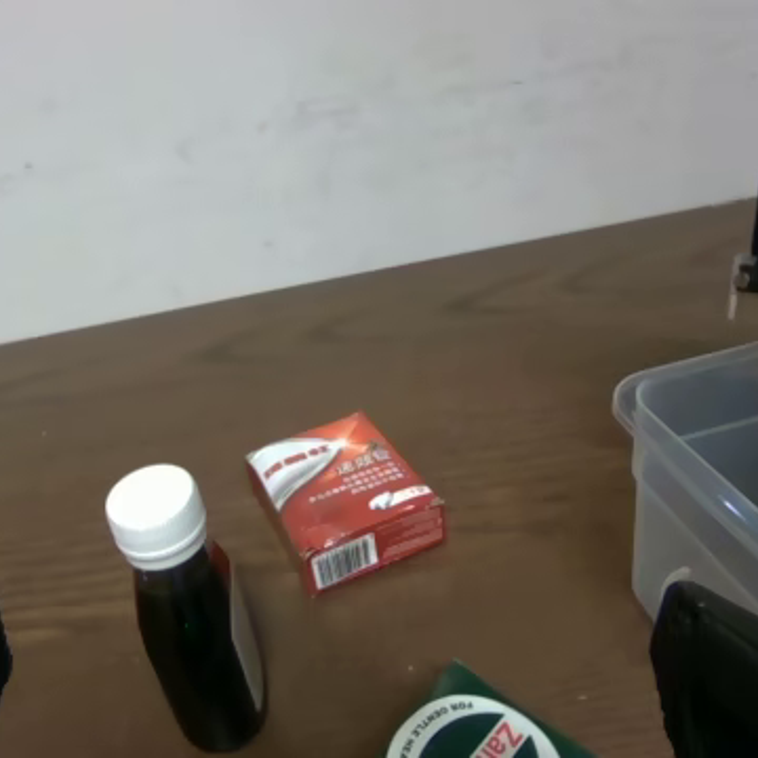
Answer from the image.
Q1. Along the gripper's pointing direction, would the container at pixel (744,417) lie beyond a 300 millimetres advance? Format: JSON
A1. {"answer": false}

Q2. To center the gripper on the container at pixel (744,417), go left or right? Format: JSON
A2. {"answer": "right"}

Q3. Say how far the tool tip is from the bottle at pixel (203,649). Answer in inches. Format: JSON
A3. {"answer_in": 6.1}

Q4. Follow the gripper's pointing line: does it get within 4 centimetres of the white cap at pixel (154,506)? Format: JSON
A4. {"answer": false}

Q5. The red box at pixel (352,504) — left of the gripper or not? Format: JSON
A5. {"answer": false}

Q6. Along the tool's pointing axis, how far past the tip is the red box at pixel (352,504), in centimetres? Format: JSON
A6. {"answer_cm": 18.9}

